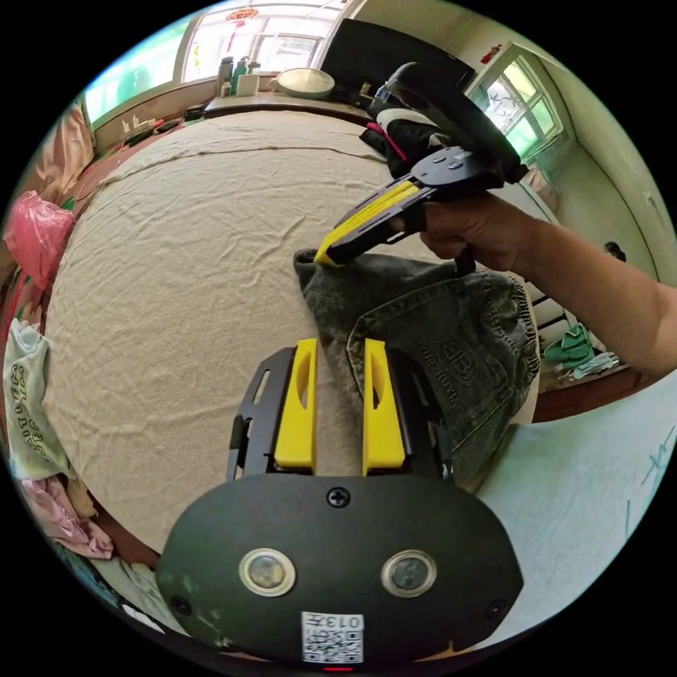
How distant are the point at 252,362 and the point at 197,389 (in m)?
0.08

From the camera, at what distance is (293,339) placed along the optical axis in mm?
271

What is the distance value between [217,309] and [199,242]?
0.14 metres

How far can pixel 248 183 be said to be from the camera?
33.4cm

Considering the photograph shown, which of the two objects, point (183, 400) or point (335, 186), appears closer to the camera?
point (183, 400)

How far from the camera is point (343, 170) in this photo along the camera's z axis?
1.496 feet

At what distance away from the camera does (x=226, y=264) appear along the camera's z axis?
0.27 m

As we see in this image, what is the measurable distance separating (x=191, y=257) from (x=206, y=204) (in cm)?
14.6

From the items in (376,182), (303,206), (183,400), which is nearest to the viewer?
(183,400)

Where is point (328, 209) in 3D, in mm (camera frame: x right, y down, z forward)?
(-30, -293, 377)

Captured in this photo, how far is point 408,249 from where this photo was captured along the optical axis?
414 millimetres

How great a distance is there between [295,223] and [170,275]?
24.3cm

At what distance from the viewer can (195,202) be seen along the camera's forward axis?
0.919 feet

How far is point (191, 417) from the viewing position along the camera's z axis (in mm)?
197

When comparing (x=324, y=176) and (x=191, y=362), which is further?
(x=324, y=176)

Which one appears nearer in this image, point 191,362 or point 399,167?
point 191,362

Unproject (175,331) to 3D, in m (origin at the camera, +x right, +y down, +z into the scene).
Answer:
(-0.231, -0.017, 0.218)

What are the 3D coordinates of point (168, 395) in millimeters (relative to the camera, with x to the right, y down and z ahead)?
(-226, 67, 193)

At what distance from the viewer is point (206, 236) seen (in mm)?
270

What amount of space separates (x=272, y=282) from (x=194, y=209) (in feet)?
0.84

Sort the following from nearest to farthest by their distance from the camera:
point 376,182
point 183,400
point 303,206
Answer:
1. point 183,400
2. point 303,206
3. point 376,182

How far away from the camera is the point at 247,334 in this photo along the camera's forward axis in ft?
0.83

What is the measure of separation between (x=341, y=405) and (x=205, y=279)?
27.5cm
